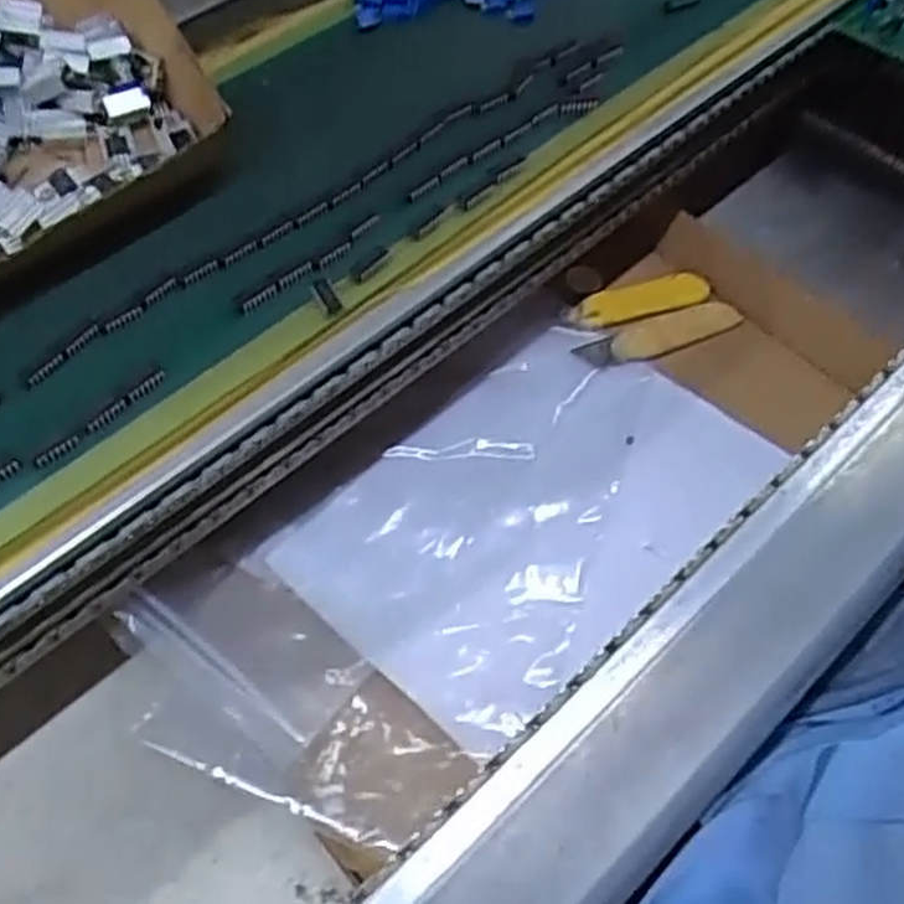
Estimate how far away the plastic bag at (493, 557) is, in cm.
42.1
